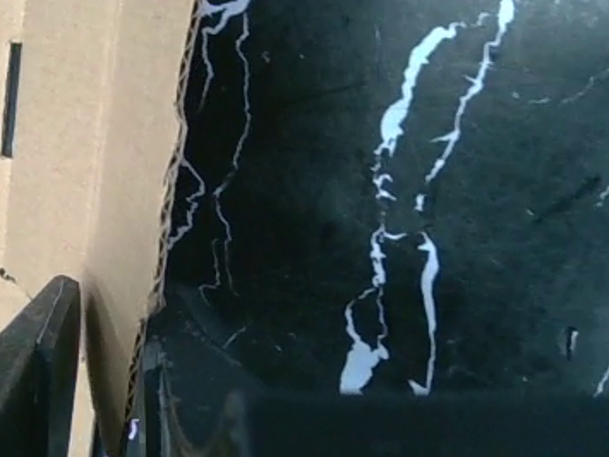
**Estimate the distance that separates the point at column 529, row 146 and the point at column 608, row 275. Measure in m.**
Approximately 0.026 m

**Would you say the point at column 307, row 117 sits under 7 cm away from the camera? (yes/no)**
No

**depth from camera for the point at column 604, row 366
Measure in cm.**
Approximately 14.8 cm

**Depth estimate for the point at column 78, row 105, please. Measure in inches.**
Approximately 6.7 in

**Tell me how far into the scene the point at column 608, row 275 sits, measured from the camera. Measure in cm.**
Approximately 14.6 cm

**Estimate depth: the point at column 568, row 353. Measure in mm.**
Approximately 150 mm

